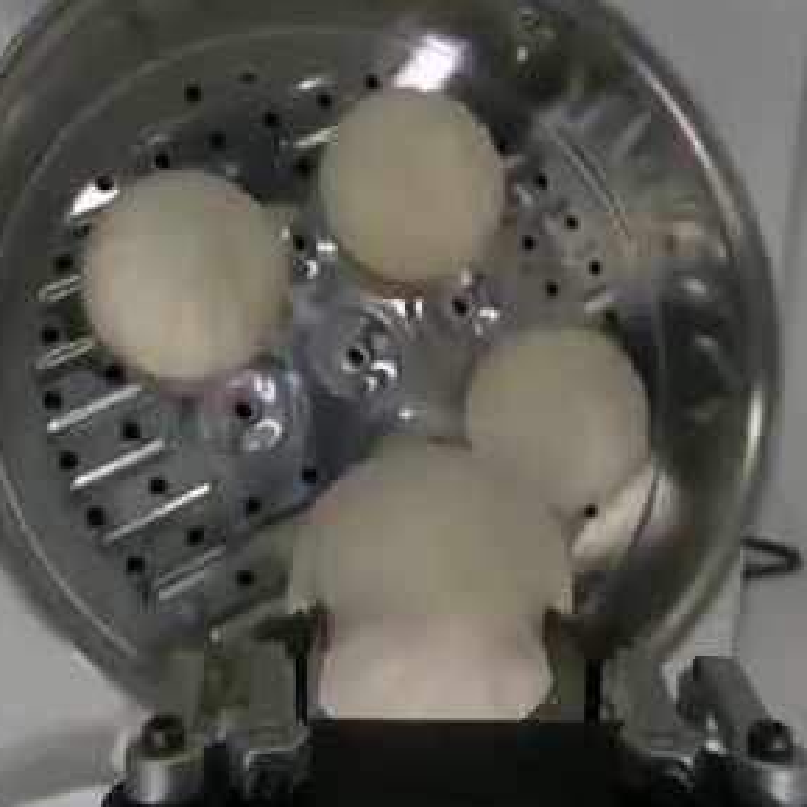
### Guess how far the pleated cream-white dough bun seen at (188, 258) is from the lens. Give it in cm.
The camera is 33.6 cm from the pleated cream-white dough bun seen at (188, 258).

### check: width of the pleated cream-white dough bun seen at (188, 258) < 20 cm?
Yes.

